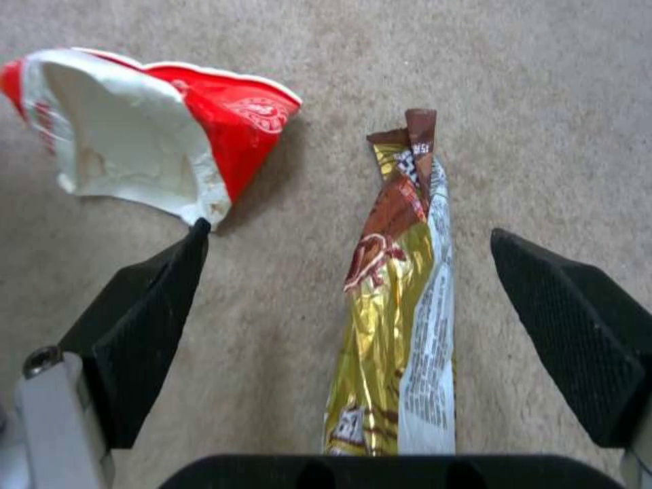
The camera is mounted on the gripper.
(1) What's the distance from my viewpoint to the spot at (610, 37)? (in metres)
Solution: Close to 0.320 metres.
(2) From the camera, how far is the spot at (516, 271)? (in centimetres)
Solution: The depth is 10.6 centimetres.
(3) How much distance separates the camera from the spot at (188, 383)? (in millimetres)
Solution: About 164 millimetres from the camera.
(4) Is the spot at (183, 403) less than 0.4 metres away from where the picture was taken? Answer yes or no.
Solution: yes
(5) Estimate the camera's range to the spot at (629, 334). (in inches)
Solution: Its depth is about 2.8 inches.
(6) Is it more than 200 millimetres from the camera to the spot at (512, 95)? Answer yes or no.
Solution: yes
